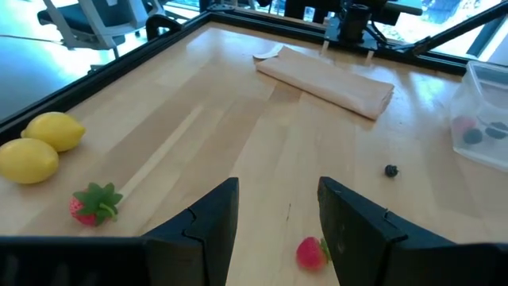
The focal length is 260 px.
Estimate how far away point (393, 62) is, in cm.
60.9
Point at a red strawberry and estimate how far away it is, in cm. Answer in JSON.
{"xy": [313, 254], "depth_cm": 22.7}
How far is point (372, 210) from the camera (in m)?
0.075
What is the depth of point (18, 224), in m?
0.221
